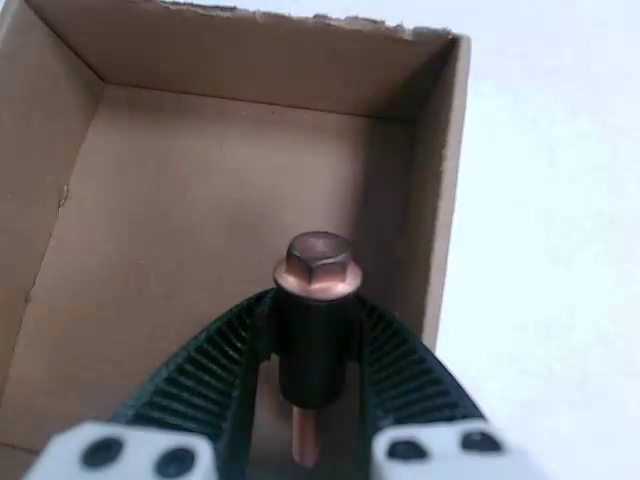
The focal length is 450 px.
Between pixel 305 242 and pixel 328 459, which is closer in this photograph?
pixel 305 242

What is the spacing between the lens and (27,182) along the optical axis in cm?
16.5

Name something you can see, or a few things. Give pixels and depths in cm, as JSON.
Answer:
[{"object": "sleeved bolt", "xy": [318, 264], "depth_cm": 10.8}, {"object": "cardboard box", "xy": [251, 51], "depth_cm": 16.6}]

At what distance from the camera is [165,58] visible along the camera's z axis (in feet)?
0.581

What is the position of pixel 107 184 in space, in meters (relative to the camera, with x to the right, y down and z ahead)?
(-0.092, -0.023, 0.188)

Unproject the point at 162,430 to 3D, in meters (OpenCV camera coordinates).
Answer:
(-0.029, 0.034, 0.080)

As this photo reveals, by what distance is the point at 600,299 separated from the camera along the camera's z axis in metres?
0.164

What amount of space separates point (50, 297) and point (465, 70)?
6.82 inches

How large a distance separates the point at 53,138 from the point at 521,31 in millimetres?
195

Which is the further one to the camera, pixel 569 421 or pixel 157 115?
pixel 157 115

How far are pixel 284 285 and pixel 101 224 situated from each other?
0.361ft

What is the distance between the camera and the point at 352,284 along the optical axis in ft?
0.372

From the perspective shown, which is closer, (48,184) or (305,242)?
(305,242)

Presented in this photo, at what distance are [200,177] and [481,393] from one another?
5.36 inches

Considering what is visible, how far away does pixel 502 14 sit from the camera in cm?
19.5

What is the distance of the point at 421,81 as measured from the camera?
0.161 metres

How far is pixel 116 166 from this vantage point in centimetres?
19.0

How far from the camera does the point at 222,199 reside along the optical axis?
0.183 m
